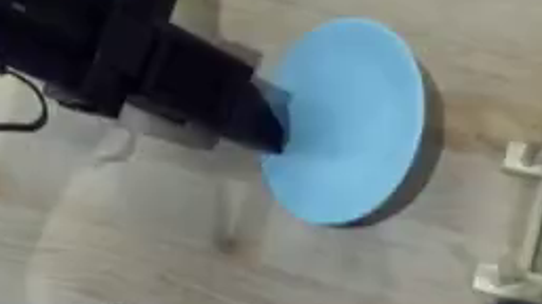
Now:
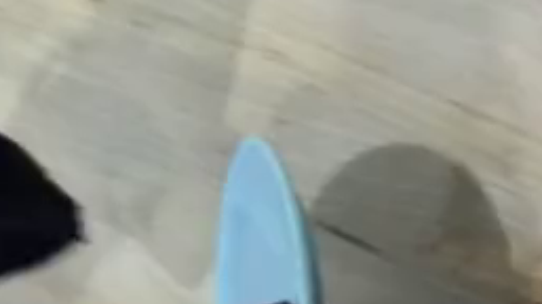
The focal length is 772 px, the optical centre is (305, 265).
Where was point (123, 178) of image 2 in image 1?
hidden
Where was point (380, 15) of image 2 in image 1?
out of view
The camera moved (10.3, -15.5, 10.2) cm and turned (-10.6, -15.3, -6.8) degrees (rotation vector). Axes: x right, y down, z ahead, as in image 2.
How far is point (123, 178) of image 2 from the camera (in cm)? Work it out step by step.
Same point in image 1: hidden, so can't triangulate
Estimated depth ≈ 37.5 cm
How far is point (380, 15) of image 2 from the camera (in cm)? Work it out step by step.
Same point in image 1: out of view, so can't triangulate
Estimated depth ≈ 31.0 cm
